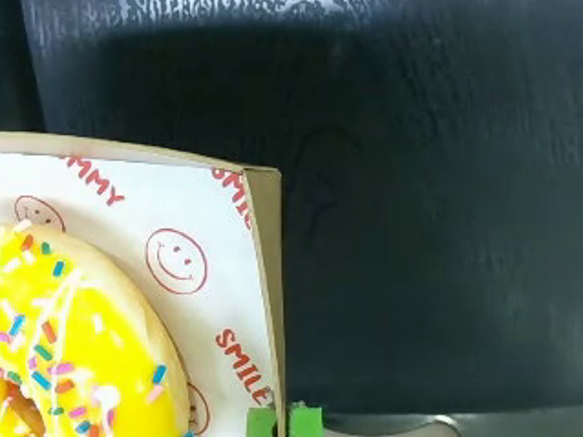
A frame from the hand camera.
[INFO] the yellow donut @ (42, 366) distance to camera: 14.4 cm
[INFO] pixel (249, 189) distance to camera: 13.4 cm
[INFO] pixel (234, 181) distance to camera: 13.8 cm
